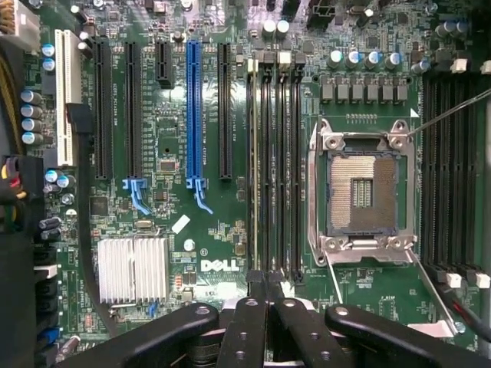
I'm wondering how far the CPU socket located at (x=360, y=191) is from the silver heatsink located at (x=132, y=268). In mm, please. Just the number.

164

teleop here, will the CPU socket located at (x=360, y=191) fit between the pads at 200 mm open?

Yep

